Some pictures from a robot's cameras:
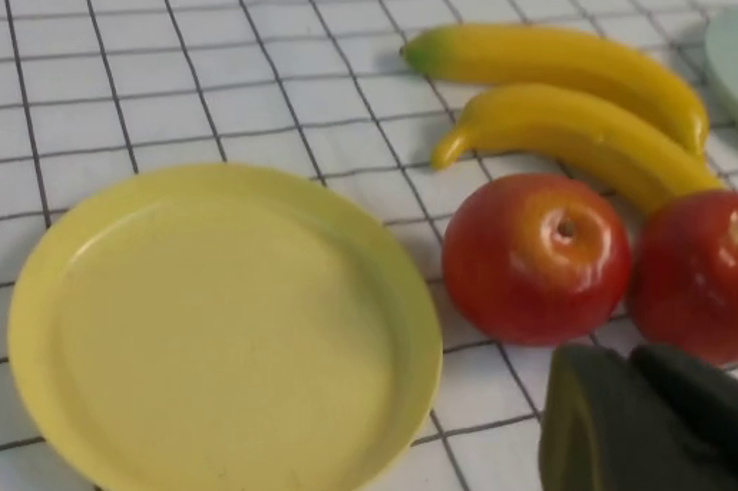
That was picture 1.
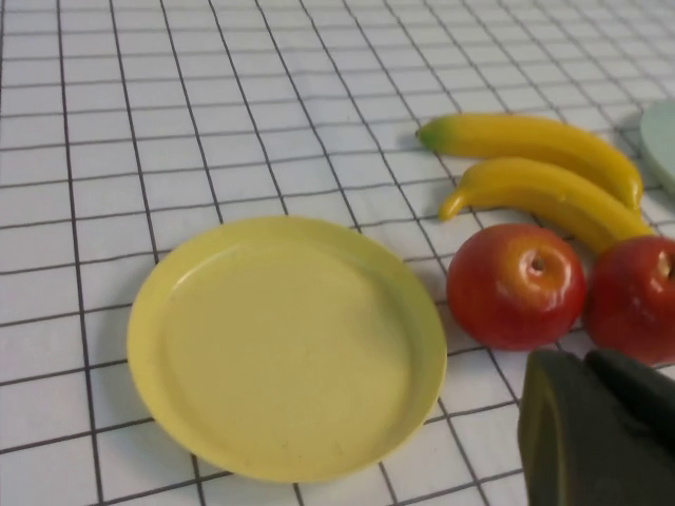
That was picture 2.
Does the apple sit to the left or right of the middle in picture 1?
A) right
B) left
A)

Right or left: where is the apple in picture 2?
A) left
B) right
B)

